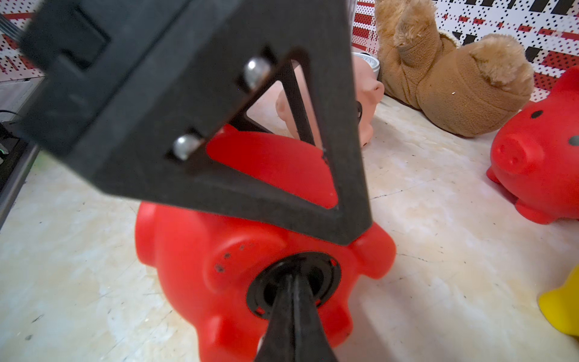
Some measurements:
**Question:** The glossy red piggy bank at [521, 161] is how far from the camera in centimeters? Answer in a sentence.
**Answer:** The camera is 17.8 cm from the glossy red piggy bank at [521, 161].

**Question:** Determine the lateral and vertical displacement of the end effector required to align it with the glossy red piggy bank at [521, 161] in the end effector's frame. In centimeters, please. Tell me briefly.
**Answer:** Approximately 20.2 cm to the right and 2.0 cm up.

**Question:** Does the pale pink piggy bank at [368, 87] lie on the left-hand or right-hand side of the gripper? Tell me briefly.
**Answer:** The pale pink piggy bank at [368, 87]? right.

**Question:** Where does the pale pink piggy bank at [368, 87] lie vertically with respect to the gripper's line of approach, according to the wrist camera in centimeters? Answer in a sentence.
**Answer:** Move 7.3 cm up.

**Question:** What's the remaining forward stroke to the pale pink piggy bank at [368, 87] in centimeters? Answer in a sentence.
**Answer:** It's 16.1 cm.

